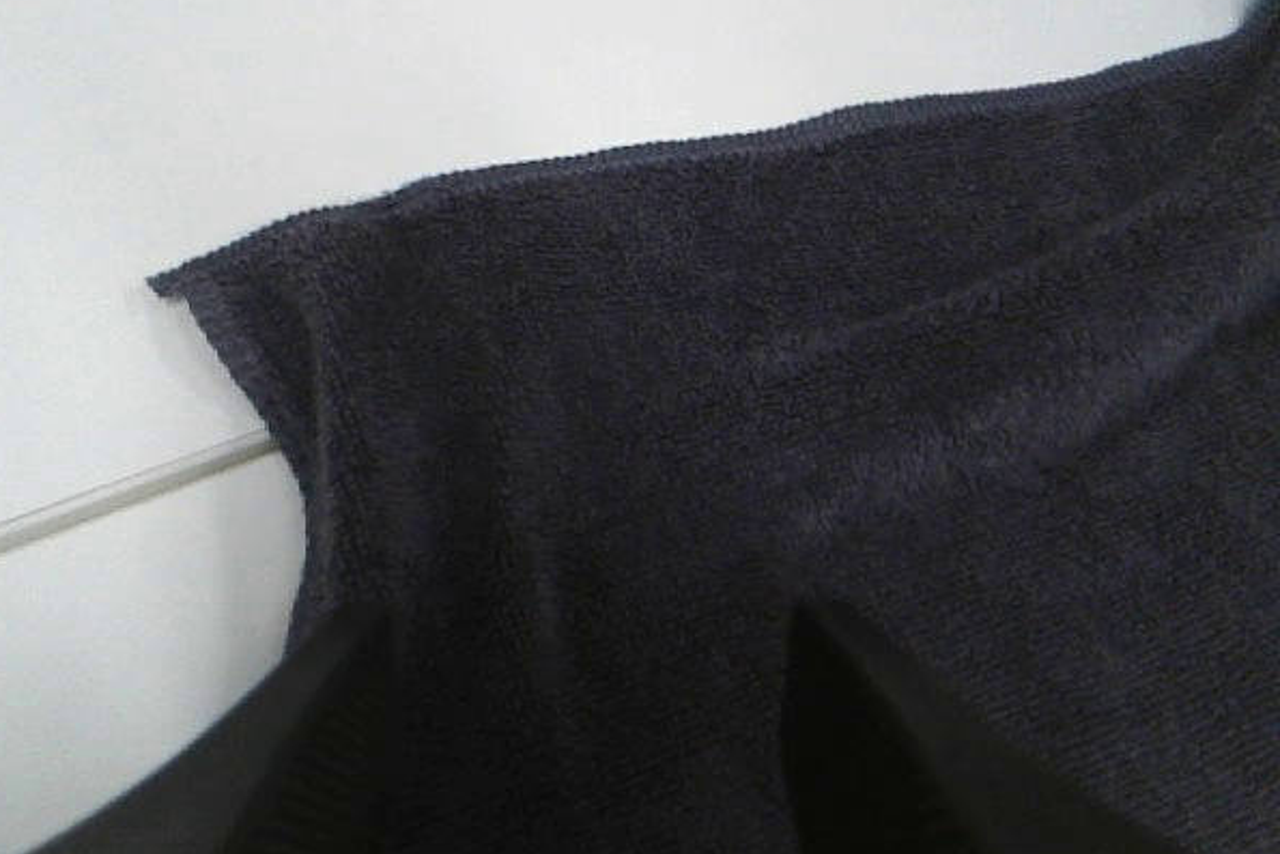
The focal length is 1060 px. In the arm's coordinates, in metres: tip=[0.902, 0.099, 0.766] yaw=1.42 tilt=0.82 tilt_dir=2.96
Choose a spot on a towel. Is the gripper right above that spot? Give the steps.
Towel: pixel (919, 371)
Where the gripper would land: (572, 736)
Error right in the image ≈ 0.061 m
Error up in the image ≈ 0.063 m
Image right, in the arm's axes = (cos(yaw), sin(yaw)) = (cos(1.42), sin(1.42)) = (0.150, 0.989)
Image up, in the arm's axes = (-sin(yaw), cos(yaw)) = (-0.989, 0.150)
Move = error right * image right + error up * image up = 0.061 * (0.150, 0.989) + 0.063 * (-0.989, 0.150) = (-0.053, 0.070) m
Goal = tip + move = (0.902, 0.099) + (-0.053, 0.070) = (0.849, 0.169) m
Length of the move = sqrt((-0.053)^2 + 0.070^2) = 0.088 m
Lined up (within 0.02 m)? 0.088 >= 0.02, so no
